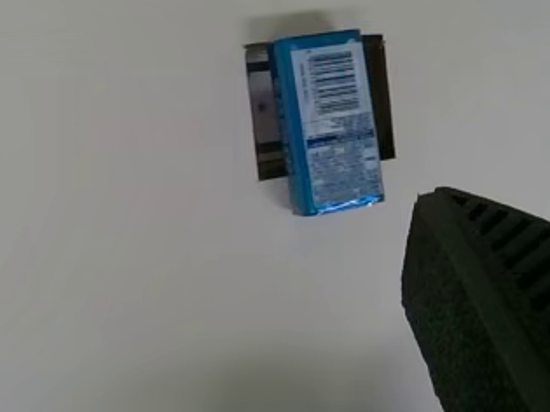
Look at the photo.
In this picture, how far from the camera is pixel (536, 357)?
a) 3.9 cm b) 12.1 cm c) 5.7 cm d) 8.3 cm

d) 8.3 cm

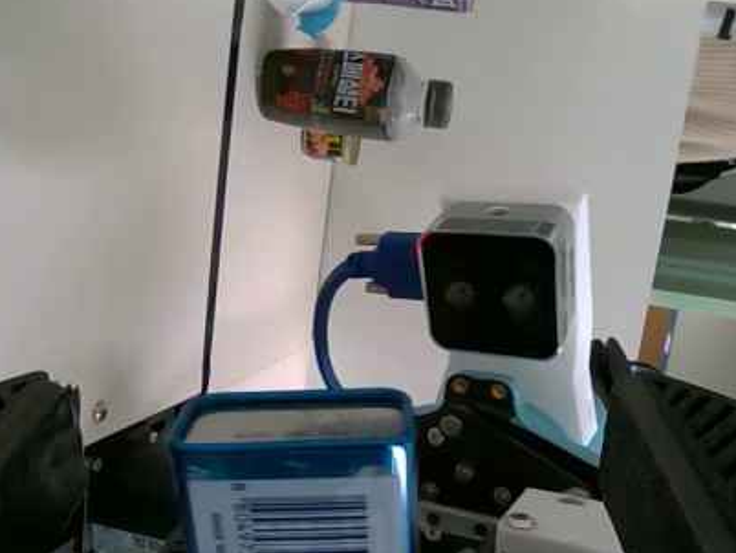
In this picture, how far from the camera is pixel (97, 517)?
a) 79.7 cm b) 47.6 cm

b) 47.6 cm

